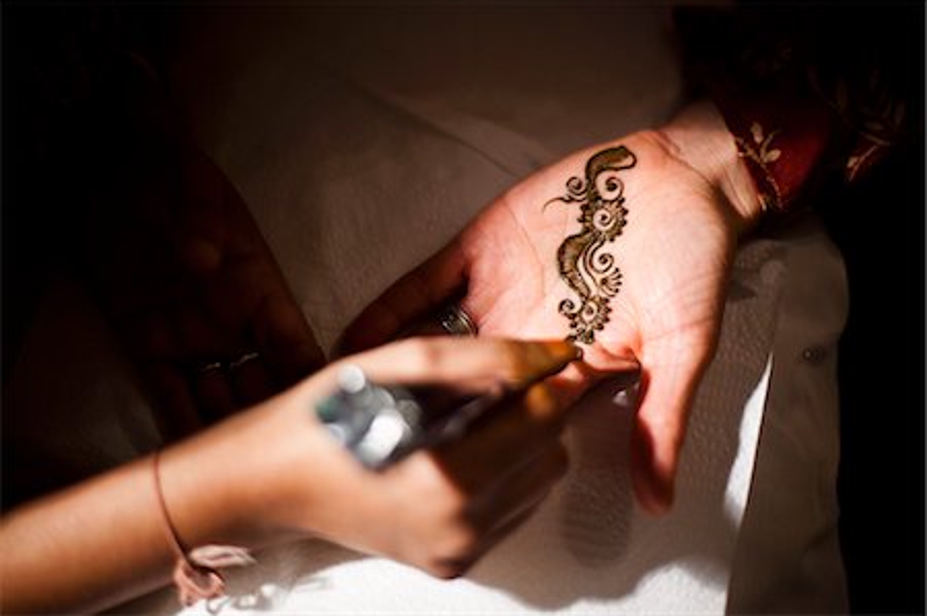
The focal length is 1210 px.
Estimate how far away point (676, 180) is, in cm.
52.4
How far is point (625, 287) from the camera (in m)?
0.502
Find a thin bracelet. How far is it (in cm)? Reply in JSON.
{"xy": [198, 559], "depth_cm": 43.0}
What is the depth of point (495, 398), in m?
0.393
